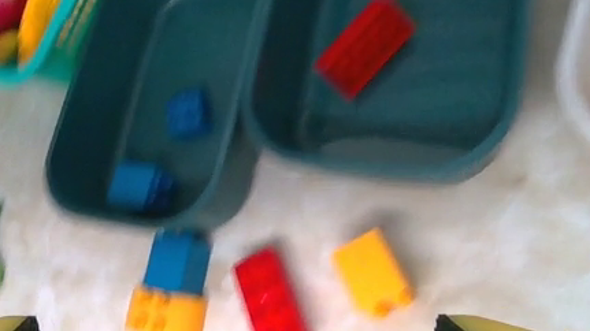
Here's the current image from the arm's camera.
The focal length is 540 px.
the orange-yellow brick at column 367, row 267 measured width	3 centimetres
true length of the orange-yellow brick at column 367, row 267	4 centimetres
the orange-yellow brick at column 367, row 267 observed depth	31 centimetres
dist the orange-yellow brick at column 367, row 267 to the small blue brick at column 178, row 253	13 centimetres
